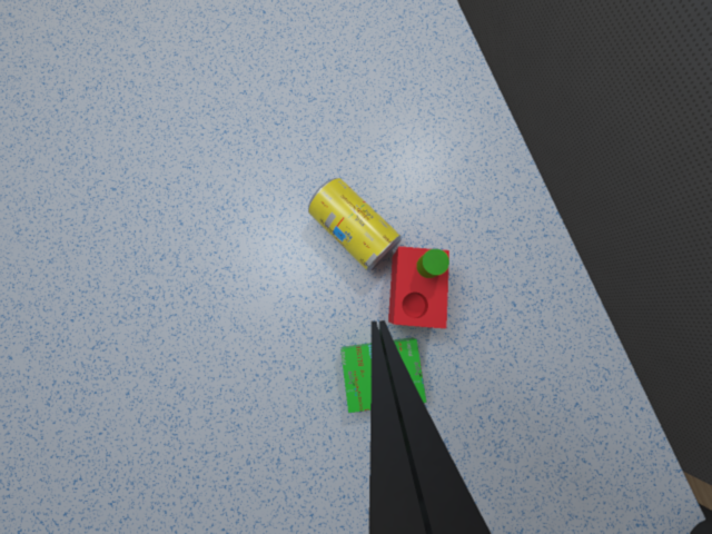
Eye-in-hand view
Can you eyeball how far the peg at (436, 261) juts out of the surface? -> 3.5 centimetres
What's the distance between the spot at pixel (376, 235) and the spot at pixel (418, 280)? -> 7.7 centimetres
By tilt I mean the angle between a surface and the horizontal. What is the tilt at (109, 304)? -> 0°
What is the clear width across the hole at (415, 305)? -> 3.1 centimetres
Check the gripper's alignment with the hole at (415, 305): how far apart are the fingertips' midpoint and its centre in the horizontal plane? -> 6.1 centimetres
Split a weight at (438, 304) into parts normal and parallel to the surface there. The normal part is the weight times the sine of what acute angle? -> 90°
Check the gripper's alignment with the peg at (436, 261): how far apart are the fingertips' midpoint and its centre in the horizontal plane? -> 9.8 centimetres
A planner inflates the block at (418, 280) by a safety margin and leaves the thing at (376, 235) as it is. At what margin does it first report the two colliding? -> 0.5 centimetres
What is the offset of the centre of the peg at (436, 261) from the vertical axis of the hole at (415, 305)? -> 5.0 centimetres
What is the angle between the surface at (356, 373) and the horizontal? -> 0°
